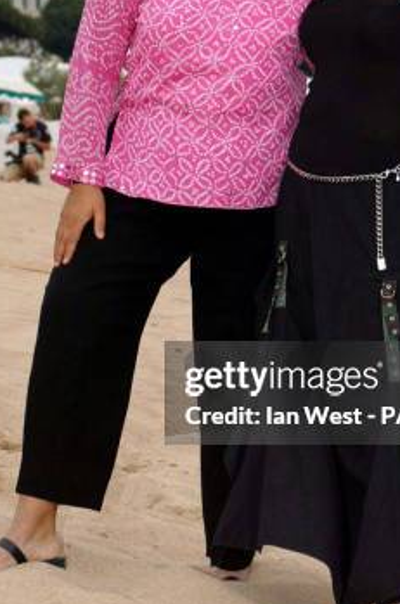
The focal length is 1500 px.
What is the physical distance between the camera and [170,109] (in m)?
3.07

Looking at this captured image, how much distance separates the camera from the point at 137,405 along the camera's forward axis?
17.4 ft

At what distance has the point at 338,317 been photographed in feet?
9.42

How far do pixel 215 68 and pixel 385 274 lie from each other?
1.82 feet

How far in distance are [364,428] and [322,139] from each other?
0.56 metres

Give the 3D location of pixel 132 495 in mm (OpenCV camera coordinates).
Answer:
(-184, 530, 4158)

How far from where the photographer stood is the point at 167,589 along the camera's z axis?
3107 millimetres

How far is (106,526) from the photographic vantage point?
146 inches

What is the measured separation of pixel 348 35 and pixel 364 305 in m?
0.52

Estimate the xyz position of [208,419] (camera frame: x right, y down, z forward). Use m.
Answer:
(0.02, 0.26, 3.31)

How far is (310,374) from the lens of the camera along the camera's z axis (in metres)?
2.94

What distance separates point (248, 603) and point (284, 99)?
1.03m

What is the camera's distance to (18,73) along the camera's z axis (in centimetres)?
4183

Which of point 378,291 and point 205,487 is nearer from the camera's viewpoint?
point 378,291

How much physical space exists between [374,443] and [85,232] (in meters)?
0.76

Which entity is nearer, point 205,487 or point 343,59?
point 343,59

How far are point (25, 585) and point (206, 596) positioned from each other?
389 mm

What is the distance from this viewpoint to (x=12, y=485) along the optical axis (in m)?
3.99

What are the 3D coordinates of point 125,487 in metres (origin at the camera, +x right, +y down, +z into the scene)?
(-0.21, 0.52, 4.24)

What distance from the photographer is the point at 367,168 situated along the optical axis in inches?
114
